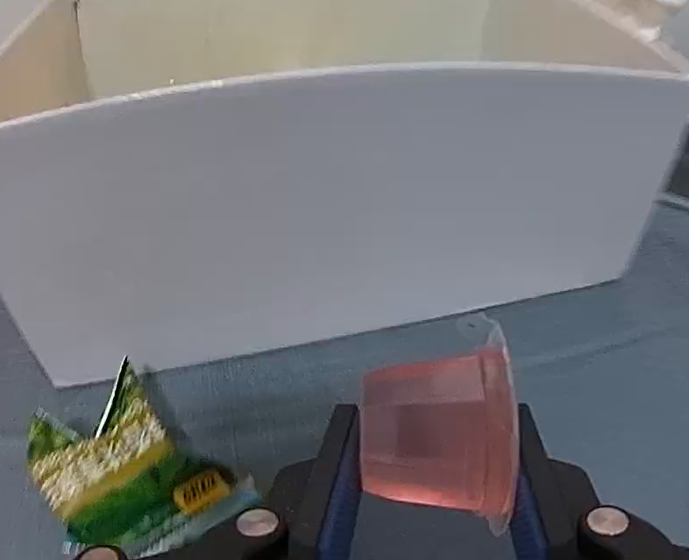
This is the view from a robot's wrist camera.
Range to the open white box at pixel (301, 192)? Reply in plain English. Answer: The open white box at pixel (301, 192) sits about 0.173 metres away.
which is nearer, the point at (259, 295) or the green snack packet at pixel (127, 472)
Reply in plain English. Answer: The green snack packet at pixel (127, 472) is closer.
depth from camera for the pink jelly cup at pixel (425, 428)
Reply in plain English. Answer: Somewhere near 0.102 metres.
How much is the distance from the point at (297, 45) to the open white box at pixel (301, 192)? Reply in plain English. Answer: Close to 0.206 metres.
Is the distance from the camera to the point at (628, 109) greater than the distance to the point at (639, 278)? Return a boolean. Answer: false
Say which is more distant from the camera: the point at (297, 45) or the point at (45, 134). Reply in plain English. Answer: Farther: the point at (297, 45)
